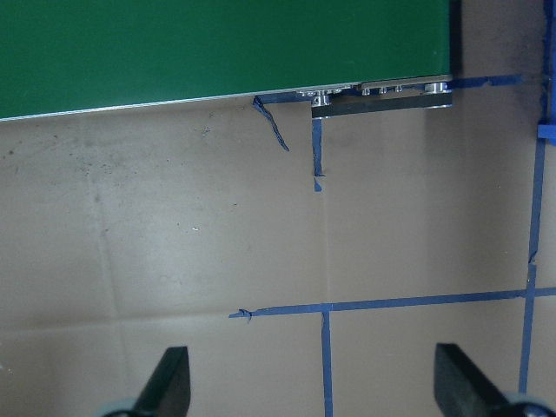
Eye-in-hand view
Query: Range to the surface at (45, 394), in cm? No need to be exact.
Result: 50 cm
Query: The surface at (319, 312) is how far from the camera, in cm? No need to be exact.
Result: 47 cm
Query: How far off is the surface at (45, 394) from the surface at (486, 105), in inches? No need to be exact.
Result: 24 in
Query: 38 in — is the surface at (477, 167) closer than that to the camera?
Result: yes
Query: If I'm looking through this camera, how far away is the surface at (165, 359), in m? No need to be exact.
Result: 0.13 m
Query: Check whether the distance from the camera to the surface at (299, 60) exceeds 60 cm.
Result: no
